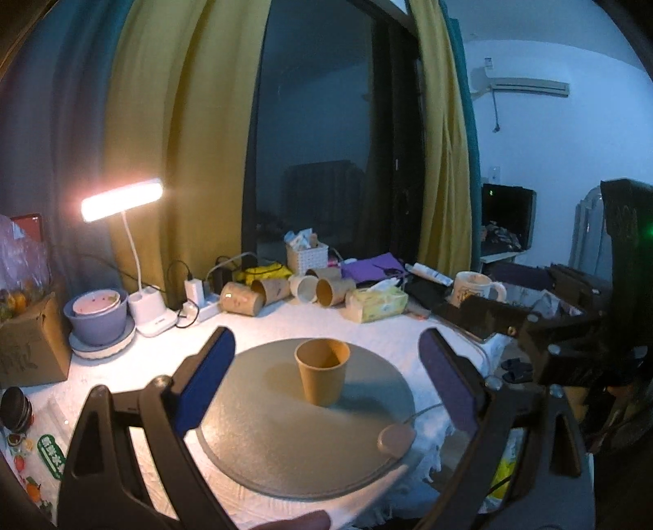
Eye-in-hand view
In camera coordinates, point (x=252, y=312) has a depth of 54 centimetres.
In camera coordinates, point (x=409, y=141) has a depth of 113 centimetres.
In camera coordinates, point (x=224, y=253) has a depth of 62 centimetres.
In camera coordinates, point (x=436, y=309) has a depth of 55 centimetres.
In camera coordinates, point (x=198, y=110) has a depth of 44 centimetres.
